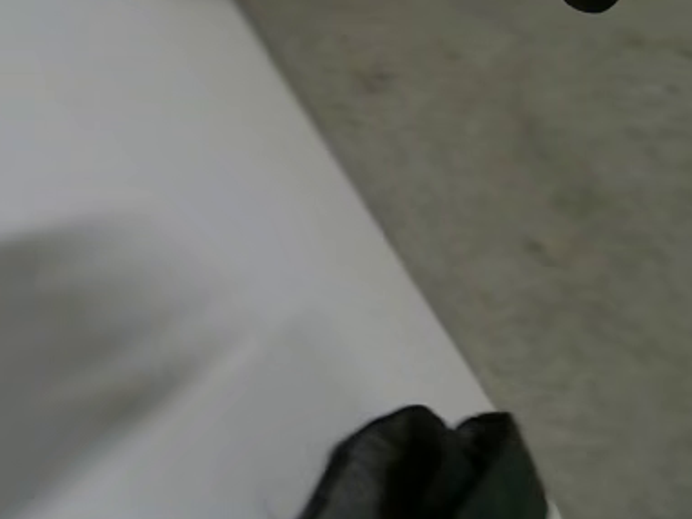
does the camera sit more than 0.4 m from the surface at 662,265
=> Yes.
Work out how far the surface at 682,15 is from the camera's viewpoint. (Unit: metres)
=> That's 0.576 m.
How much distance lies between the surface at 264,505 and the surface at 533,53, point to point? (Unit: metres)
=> The distance is about 0.452 m.
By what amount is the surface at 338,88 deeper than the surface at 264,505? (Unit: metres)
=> That's about 0.357 m.
